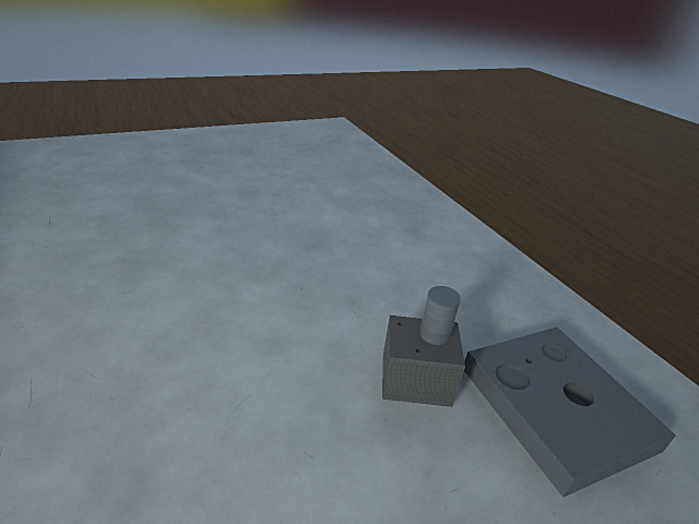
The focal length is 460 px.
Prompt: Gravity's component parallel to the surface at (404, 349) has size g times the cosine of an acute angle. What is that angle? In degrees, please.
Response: 90

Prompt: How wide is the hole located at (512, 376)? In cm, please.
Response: 3.0

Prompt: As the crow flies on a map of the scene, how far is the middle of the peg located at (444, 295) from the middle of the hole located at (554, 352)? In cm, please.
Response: 12.5

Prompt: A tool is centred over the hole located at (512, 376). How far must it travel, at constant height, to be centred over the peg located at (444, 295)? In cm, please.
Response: 7.6

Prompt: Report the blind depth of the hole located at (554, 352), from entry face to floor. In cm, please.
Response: 0.3

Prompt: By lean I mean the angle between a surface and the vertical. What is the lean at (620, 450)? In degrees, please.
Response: 90

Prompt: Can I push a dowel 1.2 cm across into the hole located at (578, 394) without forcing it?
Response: yes

